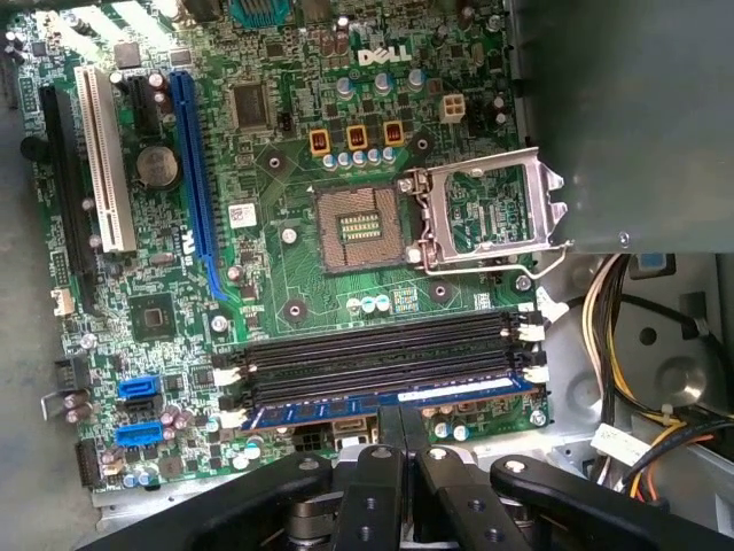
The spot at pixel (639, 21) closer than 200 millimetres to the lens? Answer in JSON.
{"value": true}
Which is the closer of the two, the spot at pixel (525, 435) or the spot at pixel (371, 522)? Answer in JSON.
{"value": "spot at pixel (371, 522)"}
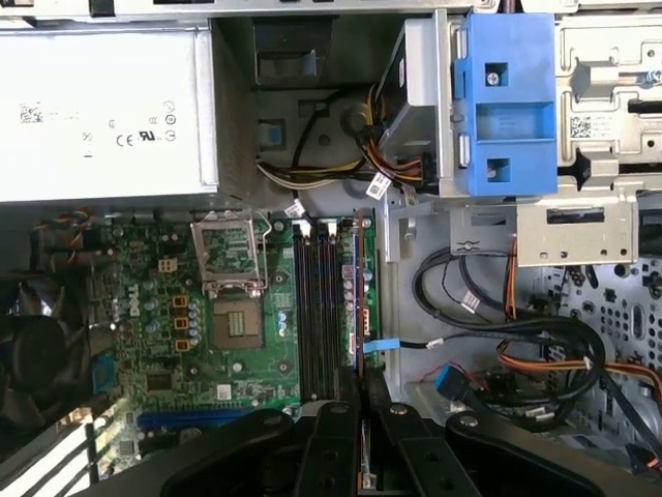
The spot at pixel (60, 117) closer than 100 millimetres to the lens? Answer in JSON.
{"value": false}
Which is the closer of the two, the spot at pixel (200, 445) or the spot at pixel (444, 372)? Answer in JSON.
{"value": "spot at pixel (200, 445)"}
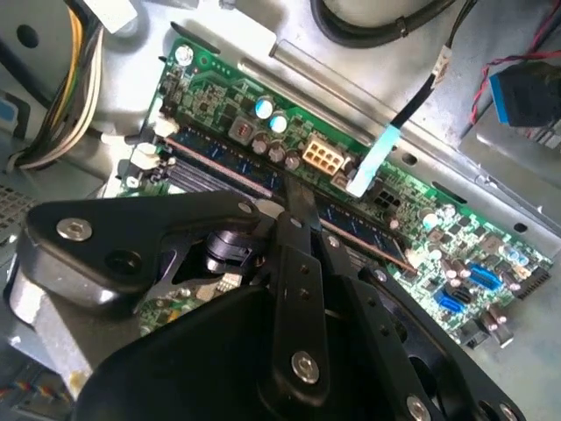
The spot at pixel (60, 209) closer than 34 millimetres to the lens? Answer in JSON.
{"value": false}
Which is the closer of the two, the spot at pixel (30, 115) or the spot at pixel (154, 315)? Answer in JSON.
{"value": "spot at pixel (30, 115)"}
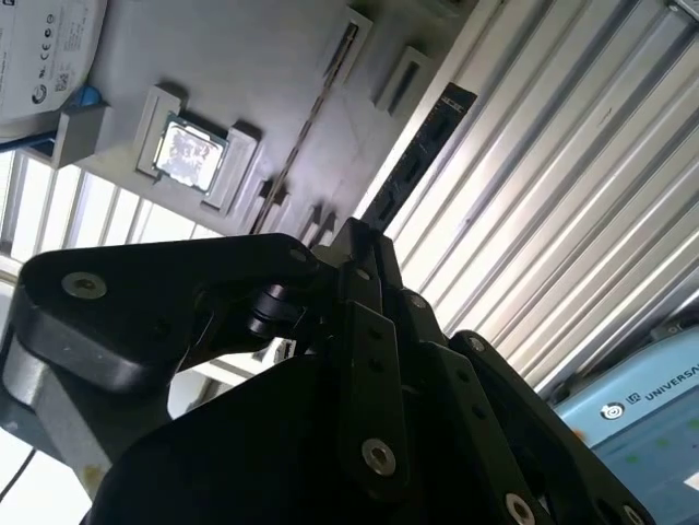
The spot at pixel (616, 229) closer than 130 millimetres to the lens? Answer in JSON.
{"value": false}
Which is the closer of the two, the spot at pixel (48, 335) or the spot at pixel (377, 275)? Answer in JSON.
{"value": "spot at pixel (48, 335)"}
